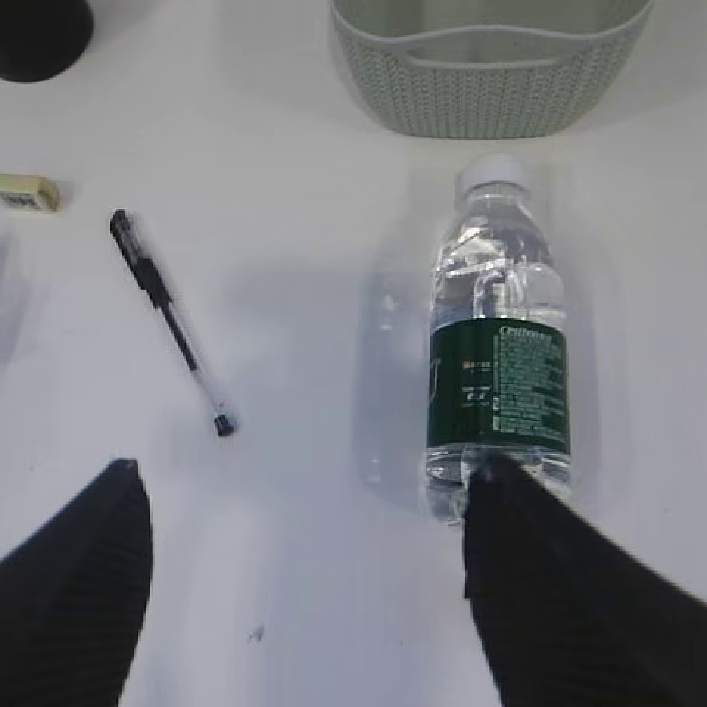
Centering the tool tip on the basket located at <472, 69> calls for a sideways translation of 83 millimetres to the right.
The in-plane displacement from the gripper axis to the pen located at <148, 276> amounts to 81 millimetres to the left and 69 millimetres down.
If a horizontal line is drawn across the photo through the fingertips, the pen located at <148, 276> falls above it.
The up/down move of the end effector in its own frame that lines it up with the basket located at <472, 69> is 42 millimetres up.
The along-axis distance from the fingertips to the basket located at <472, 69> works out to 252 millimetres.
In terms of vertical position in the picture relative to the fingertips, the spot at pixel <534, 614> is further down.
